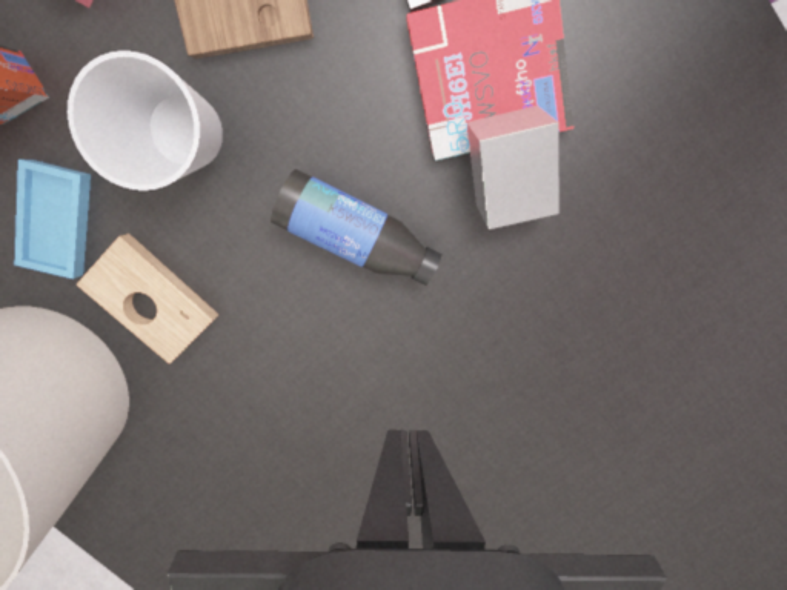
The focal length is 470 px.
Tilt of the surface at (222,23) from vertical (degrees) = 90°
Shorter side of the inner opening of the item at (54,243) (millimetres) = 38 mm
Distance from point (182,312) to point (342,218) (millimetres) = 177 mm
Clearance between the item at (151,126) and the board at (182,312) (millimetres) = 71 mm
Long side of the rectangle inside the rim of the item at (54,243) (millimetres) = 79 mm
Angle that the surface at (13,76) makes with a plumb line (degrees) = 0°
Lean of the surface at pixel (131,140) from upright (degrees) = 10°
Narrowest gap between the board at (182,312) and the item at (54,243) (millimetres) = 6 mm
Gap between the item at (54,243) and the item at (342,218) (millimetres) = 163 mm
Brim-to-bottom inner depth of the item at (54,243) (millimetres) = 8 mm
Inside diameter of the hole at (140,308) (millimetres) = 31 mm
